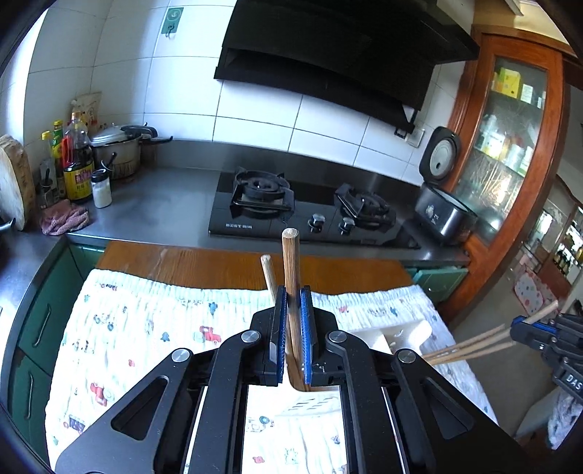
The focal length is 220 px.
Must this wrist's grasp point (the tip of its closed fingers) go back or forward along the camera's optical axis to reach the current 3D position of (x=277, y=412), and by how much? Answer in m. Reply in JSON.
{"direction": "forward", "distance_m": 0.088}

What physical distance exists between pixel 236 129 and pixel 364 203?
23.54 inches

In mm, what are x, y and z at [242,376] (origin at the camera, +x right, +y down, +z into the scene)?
(-16, 45, 61)

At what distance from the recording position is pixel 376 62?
662 mm

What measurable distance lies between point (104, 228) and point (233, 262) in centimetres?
37.7

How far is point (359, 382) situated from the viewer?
5.3 cm

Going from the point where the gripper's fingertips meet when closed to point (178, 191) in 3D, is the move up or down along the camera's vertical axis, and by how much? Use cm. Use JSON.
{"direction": "up", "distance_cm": 18.3}

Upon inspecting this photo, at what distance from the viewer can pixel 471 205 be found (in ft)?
3.046

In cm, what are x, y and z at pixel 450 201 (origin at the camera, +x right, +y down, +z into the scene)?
(72.1, -15.6, 84.4)

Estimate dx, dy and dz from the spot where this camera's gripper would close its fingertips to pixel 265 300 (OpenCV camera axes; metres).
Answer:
(-0.052, 0.084, 0.265)

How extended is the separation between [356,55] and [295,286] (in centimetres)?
92.7

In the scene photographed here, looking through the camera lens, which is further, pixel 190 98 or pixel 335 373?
pixel 190 98

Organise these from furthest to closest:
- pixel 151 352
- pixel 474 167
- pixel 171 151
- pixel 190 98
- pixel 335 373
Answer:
pixel 474 167 → pixel 171 151 → pixel 190 98 → pixel 151 352 → pixel 335 373

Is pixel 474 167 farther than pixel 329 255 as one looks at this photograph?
Yes

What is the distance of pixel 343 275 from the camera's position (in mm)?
522

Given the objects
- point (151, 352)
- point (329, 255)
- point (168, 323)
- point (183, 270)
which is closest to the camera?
point (151, 352)

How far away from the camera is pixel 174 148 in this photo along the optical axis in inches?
31.08

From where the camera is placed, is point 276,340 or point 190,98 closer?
point 276,340

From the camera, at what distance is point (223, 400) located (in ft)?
0.156

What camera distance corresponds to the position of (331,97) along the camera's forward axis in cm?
77.0

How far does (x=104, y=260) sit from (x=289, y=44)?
0.864 metres

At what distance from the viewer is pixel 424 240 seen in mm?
850

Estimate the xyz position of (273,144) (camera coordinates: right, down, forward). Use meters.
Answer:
(-0.090, -0.390, 0.910)

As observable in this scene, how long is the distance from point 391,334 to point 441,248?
78.9cm

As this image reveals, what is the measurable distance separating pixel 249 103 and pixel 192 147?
291 mm

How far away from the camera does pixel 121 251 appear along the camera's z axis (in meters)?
0.387

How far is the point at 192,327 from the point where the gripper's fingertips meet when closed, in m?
0.268
